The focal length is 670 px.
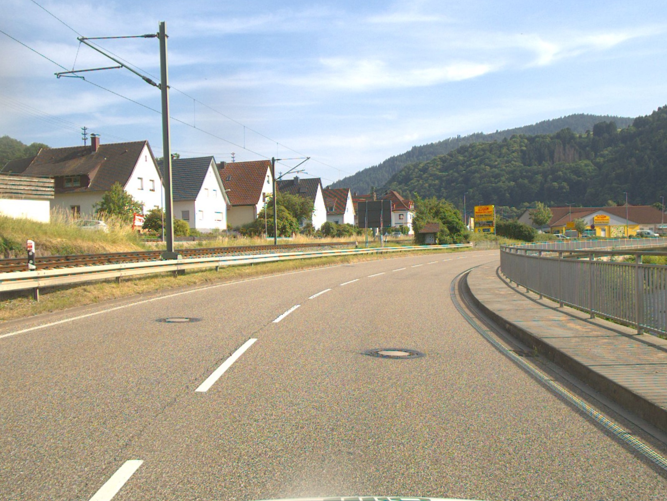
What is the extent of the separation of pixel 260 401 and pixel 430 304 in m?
11.3

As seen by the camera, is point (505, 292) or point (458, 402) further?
point (505, 292)

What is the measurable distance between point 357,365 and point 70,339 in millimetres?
4432

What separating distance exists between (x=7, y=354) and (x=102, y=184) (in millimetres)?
62852

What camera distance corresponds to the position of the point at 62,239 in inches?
1099

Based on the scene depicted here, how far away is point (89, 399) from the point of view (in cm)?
631

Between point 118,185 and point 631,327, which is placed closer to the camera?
point 631,327

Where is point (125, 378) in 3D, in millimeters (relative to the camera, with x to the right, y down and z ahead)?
(-2231, 1305, 7257)

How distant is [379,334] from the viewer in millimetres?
11398

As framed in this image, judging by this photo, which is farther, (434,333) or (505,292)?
(505,292)

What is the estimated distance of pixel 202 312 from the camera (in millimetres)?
14220

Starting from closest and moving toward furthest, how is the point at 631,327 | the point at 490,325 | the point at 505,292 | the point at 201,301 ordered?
the point at 631,327 < the point at 490,325 < the point at 201,301 < the point at 505,292

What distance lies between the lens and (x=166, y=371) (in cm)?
773

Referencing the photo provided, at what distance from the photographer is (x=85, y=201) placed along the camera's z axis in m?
68.2

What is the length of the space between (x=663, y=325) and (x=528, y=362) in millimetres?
2110

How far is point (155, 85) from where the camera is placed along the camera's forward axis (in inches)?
913

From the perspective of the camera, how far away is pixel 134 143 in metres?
71.0

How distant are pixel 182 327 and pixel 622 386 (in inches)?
285

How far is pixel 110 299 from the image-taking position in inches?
617

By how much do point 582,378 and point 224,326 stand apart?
6304 mm

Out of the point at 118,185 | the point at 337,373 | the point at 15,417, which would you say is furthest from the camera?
the point at 118,185

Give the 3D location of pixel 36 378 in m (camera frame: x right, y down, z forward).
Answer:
(-3.13, 1.28, 7.14)

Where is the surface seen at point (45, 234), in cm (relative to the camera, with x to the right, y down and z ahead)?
(-1163, -63, 2740)
